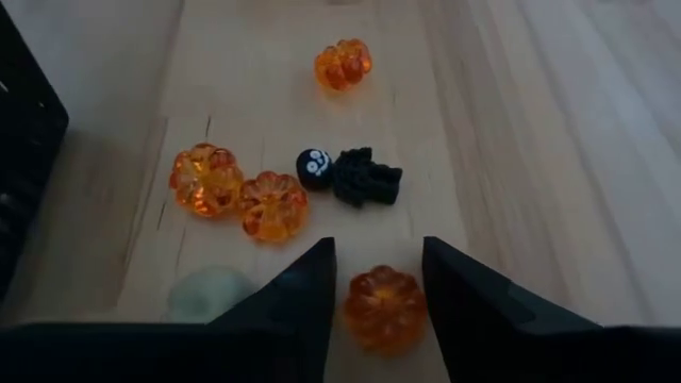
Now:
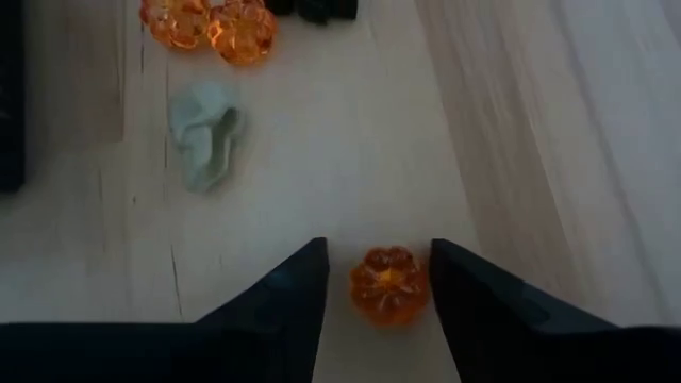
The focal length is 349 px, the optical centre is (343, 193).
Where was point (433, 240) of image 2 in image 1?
on the gripper
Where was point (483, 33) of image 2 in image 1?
[515, 265]
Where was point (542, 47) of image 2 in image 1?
[576, 288]
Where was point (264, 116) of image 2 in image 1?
hidden
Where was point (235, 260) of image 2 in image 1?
out of view
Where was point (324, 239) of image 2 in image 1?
on the gripper
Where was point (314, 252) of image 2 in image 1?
on the gripper
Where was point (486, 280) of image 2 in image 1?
on the gripper
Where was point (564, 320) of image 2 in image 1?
on the gripper
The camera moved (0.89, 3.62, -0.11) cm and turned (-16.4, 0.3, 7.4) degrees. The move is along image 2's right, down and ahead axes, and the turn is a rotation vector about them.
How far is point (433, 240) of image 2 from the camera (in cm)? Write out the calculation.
Match in image 1: it moves with the camera, so can't triangulate
Estimated depth ≈ 10.3 cm
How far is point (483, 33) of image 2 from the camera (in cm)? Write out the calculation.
Match in image 1: (515, 265)
Lens distortion: small
Without the rotation = (515, 265) rotated by (16.4, -0.3, -7.4) degrees = (513, 142)
Shift in y = 142 - 33 = 109 px
Pixels from centre = 142 - 193 = -51 px
Depth = (focal length × move down - pixels from centre × move ahead) / shift = (349 × 3.62 - (-51) × (-0.11)) / 109 = (1263.38 - 5.61) / 109 = 1257.77 / 109 = 11.5 cm
